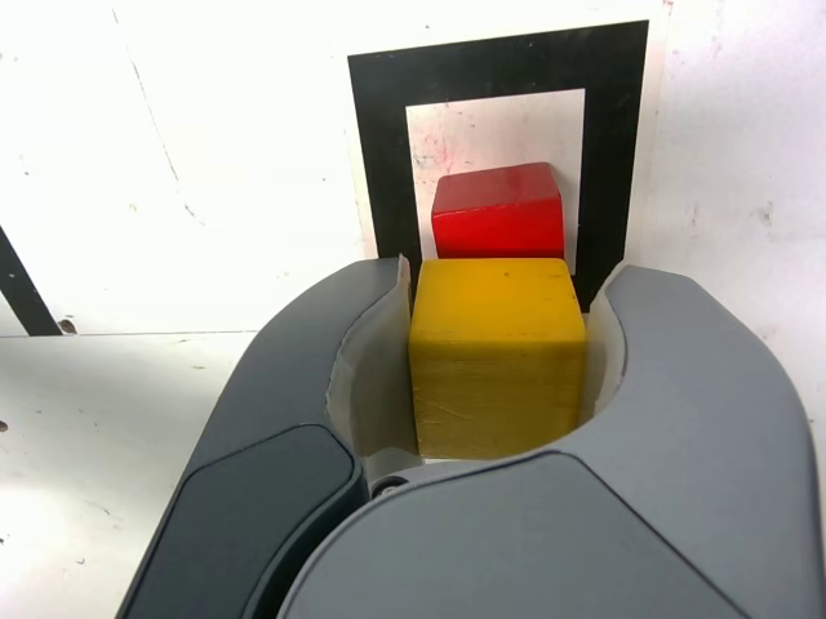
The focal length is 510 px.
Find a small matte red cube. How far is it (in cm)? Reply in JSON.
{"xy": [500, 212], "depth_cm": 14.9}
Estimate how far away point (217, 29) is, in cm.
17.2
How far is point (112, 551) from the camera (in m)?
0.354
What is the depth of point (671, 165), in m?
0.177
